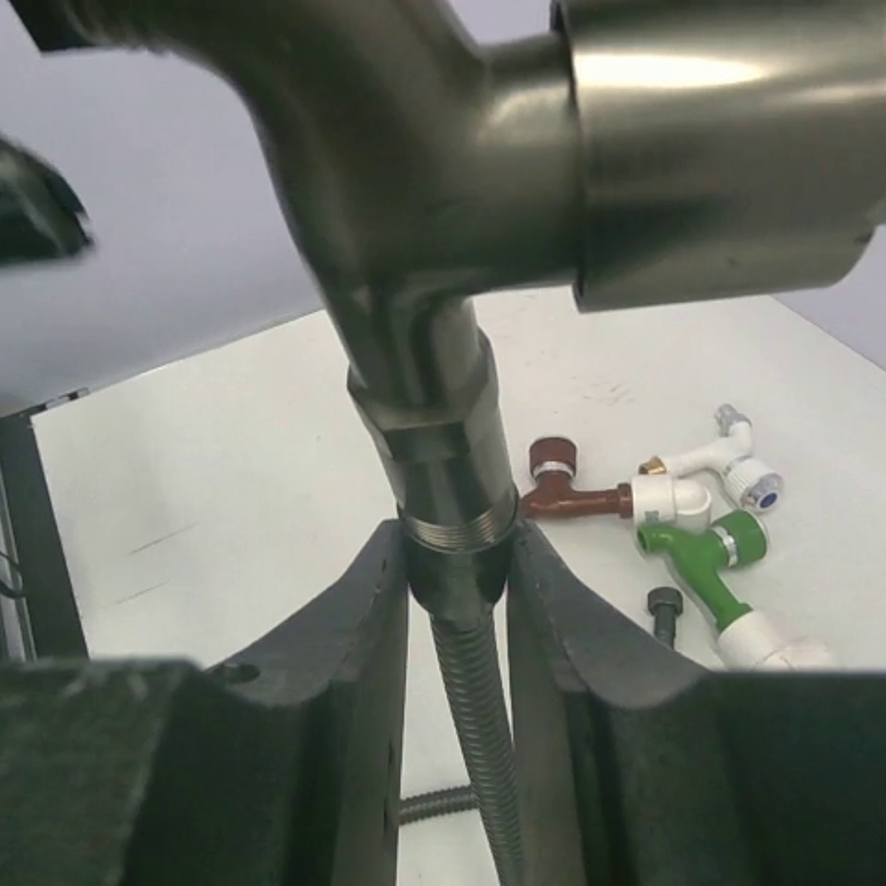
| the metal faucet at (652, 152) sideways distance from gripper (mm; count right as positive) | +19 |
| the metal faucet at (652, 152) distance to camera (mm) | 69 |
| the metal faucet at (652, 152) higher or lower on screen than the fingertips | higher |
